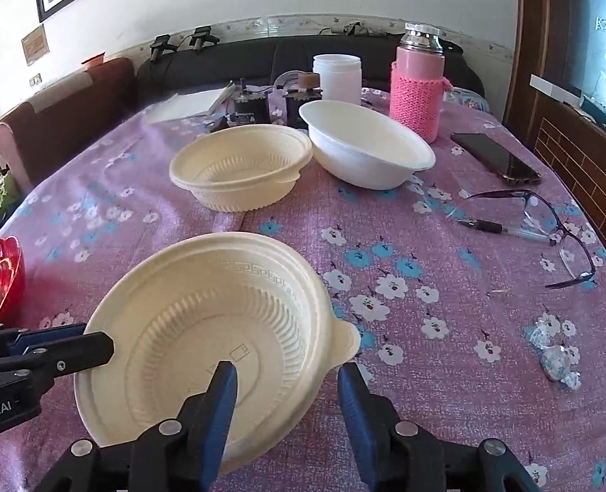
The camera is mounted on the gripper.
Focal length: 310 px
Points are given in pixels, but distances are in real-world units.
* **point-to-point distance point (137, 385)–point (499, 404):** 9 in
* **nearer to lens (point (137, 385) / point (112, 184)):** point (137, 385)
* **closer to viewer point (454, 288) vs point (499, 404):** point (499, 404)
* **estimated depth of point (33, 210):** 14 in
